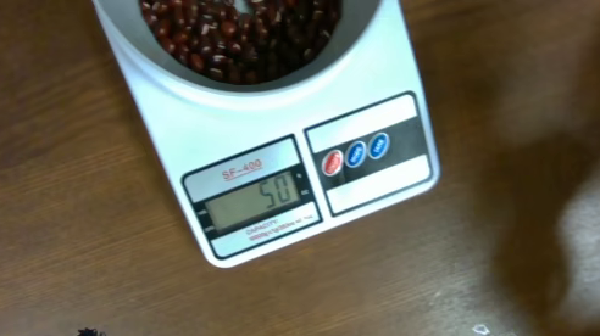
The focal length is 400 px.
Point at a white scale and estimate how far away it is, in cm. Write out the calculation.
Location: (300, 151)
Opposite edges: (151, 138), (408, 39)
Size in the image = √((408 − 151)² + (138 − 39)²) = 275 px
True size ≈ 15.2 cm
Depth = focal length × true size ÷ size in the image = 400 × 15.2 ÷ 275 = 22.1 cm
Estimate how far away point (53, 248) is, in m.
0.239
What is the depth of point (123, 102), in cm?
23.0
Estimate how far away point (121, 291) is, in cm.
24.9
